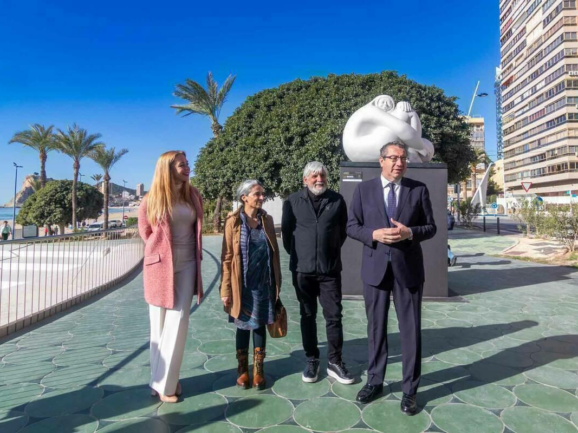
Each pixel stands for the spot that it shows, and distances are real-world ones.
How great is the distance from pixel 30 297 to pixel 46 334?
3.53 m

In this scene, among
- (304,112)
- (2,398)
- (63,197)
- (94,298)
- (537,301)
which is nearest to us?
(2,398)

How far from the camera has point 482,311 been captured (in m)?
4.71

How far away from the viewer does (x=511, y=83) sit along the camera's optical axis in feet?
213

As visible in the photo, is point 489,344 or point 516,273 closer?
point 489,344

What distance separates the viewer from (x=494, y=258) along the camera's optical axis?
10287 millimetres

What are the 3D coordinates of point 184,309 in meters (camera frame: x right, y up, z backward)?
(-0.74, -0.66, -2.48)

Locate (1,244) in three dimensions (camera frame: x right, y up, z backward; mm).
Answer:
(-3432, -332, -4202)

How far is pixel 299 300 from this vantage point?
2.86 m

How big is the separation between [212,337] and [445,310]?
10.2 feet

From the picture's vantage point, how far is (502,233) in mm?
18660

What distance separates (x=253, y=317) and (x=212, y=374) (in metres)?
0.77

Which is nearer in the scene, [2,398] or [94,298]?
[2,398]

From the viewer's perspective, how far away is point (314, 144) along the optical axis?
48.9 feet

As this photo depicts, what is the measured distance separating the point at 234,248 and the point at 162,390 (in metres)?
1.12

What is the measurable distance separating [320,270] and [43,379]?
244 cm

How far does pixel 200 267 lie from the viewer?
258 centimetres

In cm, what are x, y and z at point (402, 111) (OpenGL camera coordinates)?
(172, 160, -525)

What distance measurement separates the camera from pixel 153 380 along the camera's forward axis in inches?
99.8

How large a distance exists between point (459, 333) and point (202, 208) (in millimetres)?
3149

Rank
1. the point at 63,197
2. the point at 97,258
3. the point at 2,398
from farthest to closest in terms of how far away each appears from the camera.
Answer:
1. the point at 63,197
2. the point at 97,258
3. the point at 2,398

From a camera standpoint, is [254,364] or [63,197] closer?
[254,364]

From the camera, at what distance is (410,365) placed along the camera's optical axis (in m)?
2.34
